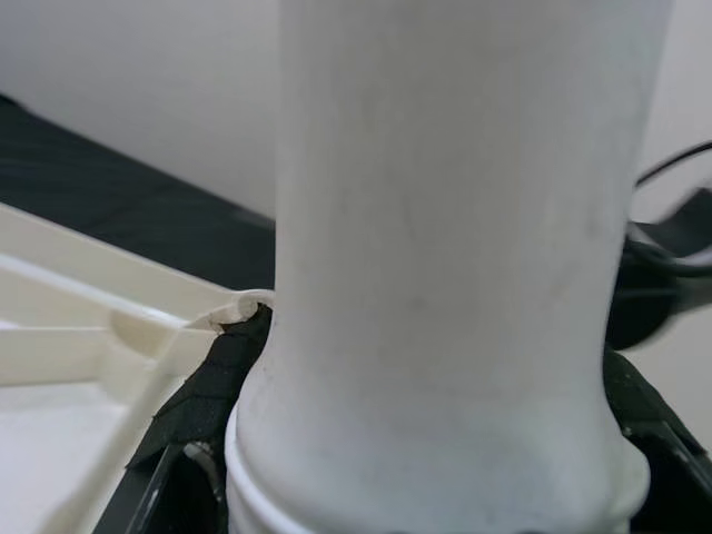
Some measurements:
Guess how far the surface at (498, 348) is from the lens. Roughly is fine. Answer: 62 mm
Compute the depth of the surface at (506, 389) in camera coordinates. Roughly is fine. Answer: 63 mm
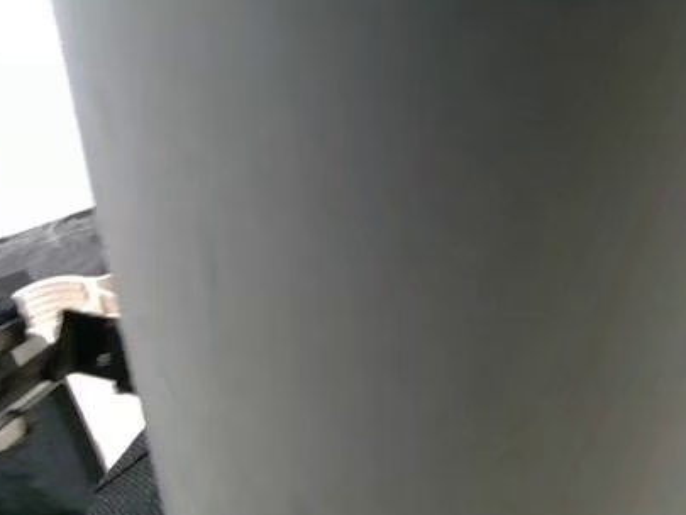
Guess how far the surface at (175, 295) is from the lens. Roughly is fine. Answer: 53 mm
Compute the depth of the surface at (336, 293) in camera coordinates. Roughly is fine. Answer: 47 mm
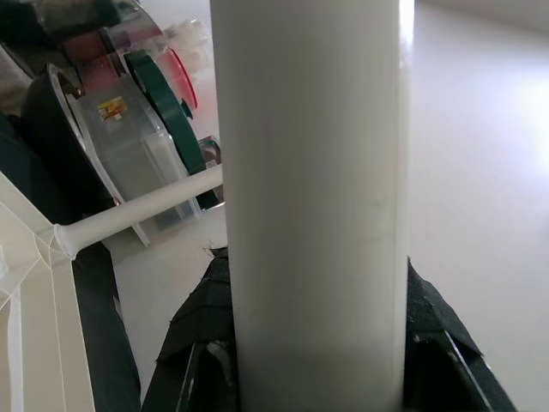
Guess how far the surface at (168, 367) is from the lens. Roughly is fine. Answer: 60 mm
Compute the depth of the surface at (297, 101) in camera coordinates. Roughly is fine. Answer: 54 mm
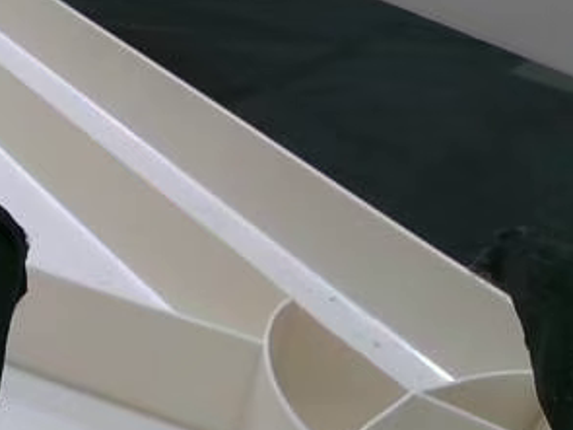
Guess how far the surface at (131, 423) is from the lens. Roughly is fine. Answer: 202 mm
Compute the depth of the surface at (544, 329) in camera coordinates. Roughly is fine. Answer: 96 mm
